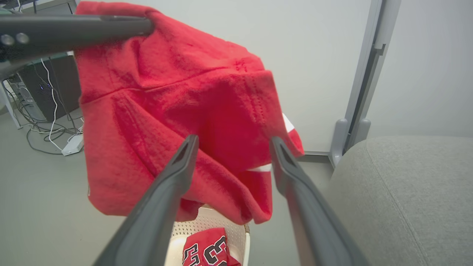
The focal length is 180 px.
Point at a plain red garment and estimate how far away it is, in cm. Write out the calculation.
Pixel: (177, 103)
Edges: (81, 108), (284, 118)
Apparent span = √((284 - 81)² + (118 - 108)²) = 203 px
Actual span ≈ 13.2 cm
Distance from the camera = focal length · actual span / apparent span = 180 · 13.2 / 203 = 11.7 cm
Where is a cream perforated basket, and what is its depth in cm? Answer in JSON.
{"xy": [207, 221], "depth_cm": 52.6}
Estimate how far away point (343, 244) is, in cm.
5.3
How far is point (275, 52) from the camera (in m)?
0.596
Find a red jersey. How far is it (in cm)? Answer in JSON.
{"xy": [207, 249], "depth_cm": 47.2}
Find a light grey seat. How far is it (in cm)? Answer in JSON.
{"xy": [406, 191], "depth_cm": 27.0}
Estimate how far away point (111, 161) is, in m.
0.117
